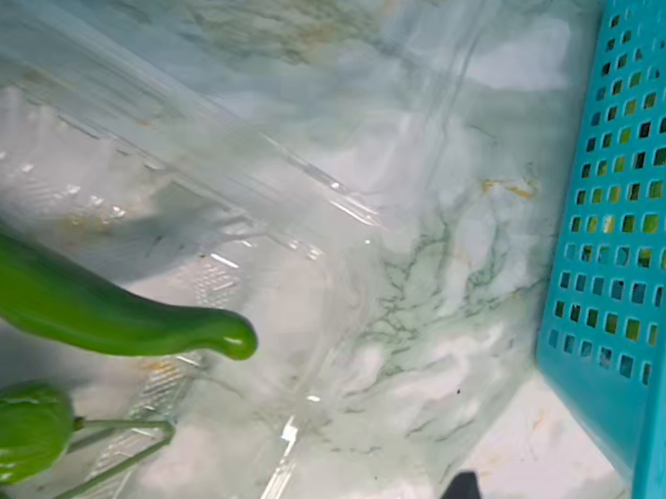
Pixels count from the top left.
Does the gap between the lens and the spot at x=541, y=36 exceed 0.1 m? yes
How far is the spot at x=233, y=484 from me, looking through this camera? 0.215 m
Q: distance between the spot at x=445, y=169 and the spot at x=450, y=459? 0.102 m
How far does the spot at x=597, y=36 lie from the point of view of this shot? 0.239 m
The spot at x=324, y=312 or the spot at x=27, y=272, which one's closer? the spot at x=27, y=272
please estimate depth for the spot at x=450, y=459 0.236 m
